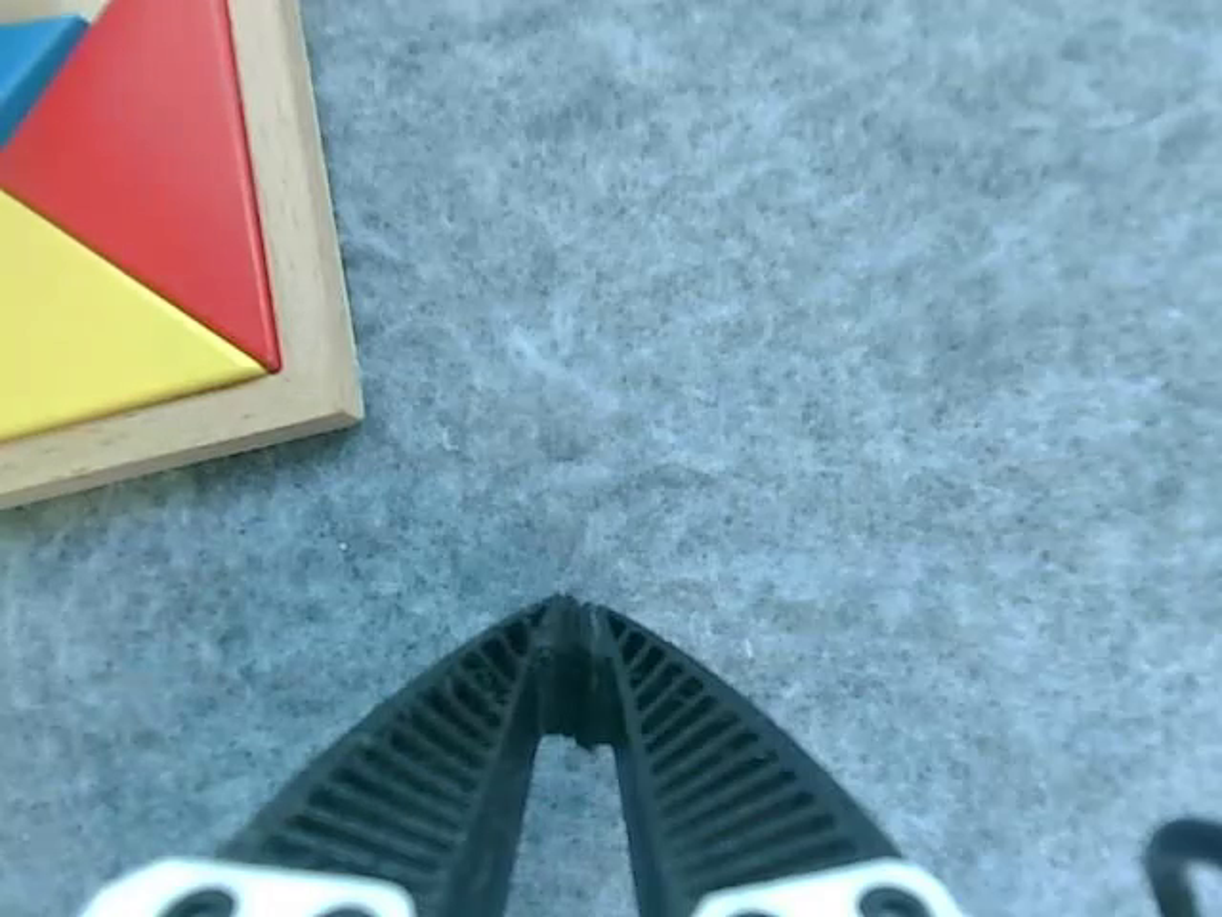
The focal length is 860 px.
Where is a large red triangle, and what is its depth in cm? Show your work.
Pixel: (128, 153)
Endpoints: (33, 209), (250, 176)
Size in the image = sqrt((250 - 33)^2 + (209 - 176)^2) = 219 px
Physical size: about 3.9 cm
Depth = focal length * physical size / size in the image = 860 * 3.9 / 219 = 15.3 cm
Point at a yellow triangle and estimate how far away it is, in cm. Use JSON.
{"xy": [96, 344], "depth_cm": 14.2}
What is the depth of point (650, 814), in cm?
8.7
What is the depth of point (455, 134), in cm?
15.1
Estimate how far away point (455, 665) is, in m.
0.108
